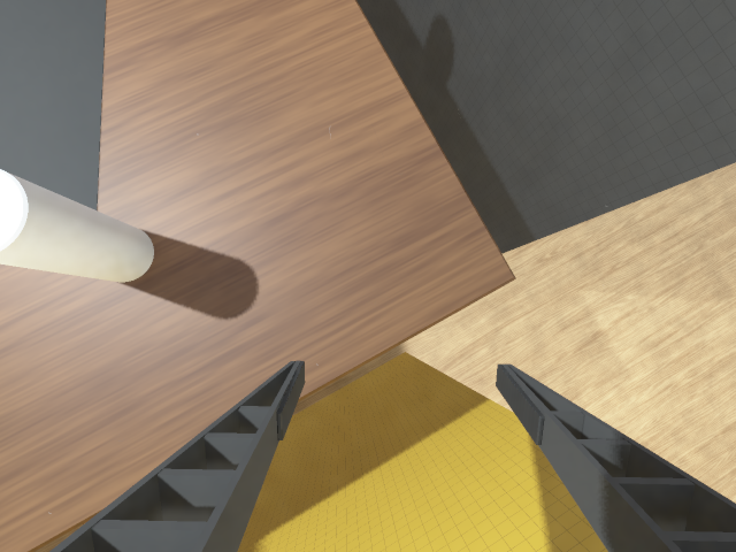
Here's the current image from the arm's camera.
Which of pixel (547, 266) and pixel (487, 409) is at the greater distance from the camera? pixel (547, 266)
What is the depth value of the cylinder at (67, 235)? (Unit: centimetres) 13.6
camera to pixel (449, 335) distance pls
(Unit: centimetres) 104.3
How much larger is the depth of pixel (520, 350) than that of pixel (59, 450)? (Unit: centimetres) 87.1
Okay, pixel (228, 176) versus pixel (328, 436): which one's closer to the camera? pixel (228, 176)
